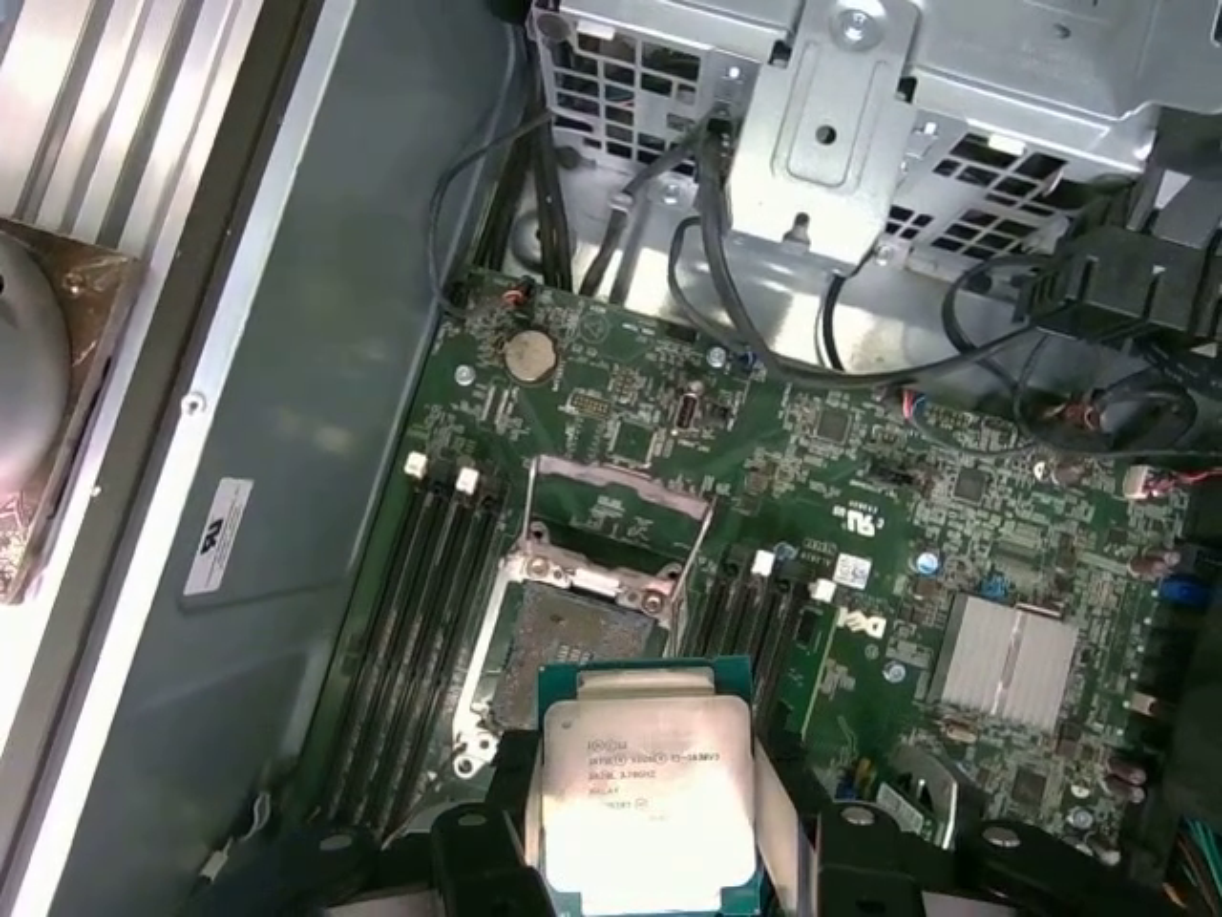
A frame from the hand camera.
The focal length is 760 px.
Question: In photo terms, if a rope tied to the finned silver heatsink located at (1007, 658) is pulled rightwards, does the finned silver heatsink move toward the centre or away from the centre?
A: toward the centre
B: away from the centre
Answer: B: away from the centre

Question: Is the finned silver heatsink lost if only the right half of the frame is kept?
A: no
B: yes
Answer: A: no

